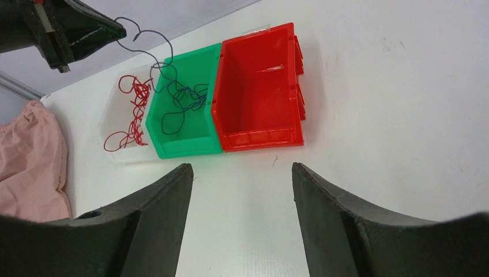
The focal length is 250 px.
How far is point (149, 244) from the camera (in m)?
0.083
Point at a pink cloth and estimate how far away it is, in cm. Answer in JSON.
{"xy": [34, 201], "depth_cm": 53.3}
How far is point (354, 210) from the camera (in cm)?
7.7
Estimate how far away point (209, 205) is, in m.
0.376
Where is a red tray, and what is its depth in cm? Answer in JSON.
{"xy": [259, 112], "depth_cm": 41.4}
